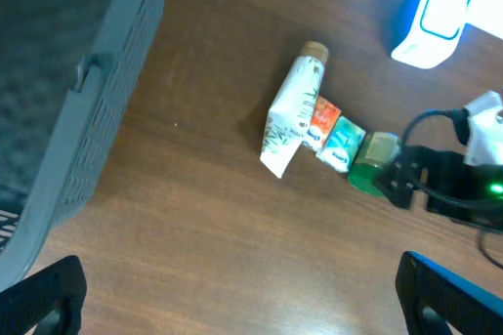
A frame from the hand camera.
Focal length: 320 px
From the end effector fingertips to the green packet it is 42 centimetres.
